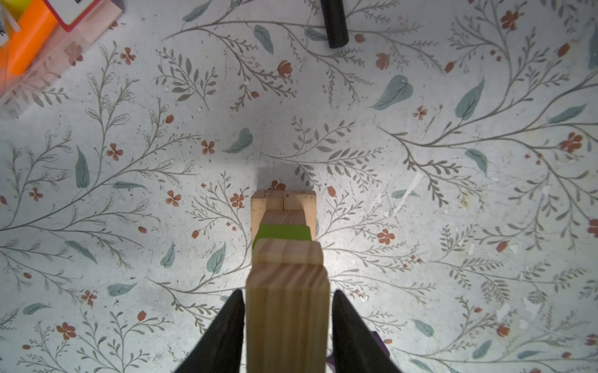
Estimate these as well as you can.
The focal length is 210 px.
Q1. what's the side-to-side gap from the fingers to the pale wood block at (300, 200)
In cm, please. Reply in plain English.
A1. About 1.0 cm right.

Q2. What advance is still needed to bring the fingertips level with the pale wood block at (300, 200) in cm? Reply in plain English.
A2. About 7.2 cm.

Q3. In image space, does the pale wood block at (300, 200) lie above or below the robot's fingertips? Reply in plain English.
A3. The pale wood block at (300, 200) appears above the robot's fingertips in the photo.

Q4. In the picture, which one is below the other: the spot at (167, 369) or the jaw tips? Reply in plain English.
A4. In the picture, the spot at (167, 369) is below the jaw tips.

